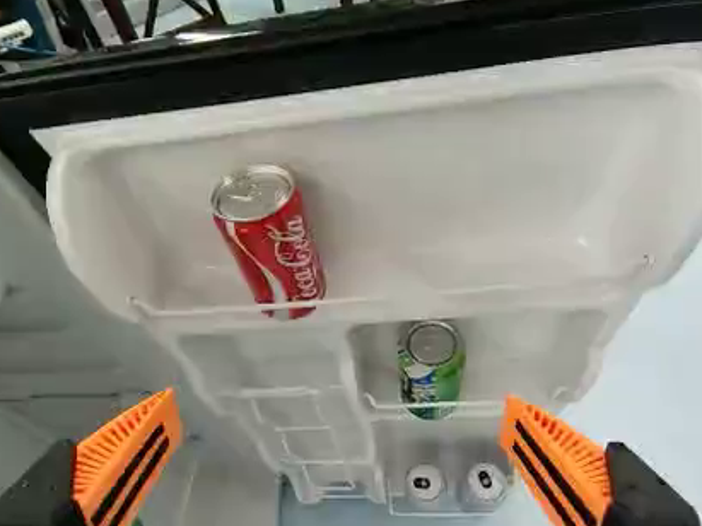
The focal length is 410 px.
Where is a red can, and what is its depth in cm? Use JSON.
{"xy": [263, 222], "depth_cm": 24.1}
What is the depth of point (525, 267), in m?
0.311
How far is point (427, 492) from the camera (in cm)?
60.8
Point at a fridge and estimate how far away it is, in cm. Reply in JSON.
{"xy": [506, 154], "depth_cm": 26.2}
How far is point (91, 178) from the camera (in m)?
0.263
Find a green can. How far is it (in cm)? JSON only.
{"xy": [429, 345], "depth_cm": 38.1}
